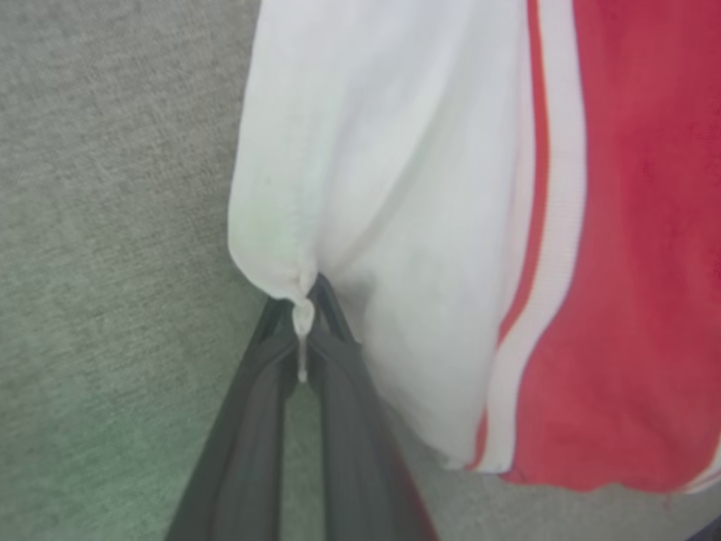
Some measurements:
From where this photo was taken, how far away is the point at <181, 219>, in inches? The point at <181, 219> sits about 3.3 inches away.
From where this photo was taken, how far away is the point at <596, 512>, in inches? The point at <596, 512> sits about 5.6 inches away.
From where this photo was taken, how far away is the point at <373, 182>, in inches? The point at <373, 182> sits about 3.7 inches away.
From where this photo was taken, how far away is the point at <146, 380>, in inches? The point at <146, 380> sits about 3.4 inches away.
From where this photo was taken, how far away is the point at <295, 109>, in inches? The point at <295, 109> sits about 3.4 inches away.
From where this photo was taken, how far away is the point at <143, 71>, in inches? The point at <143, 71> sits about 3.1 inches away.
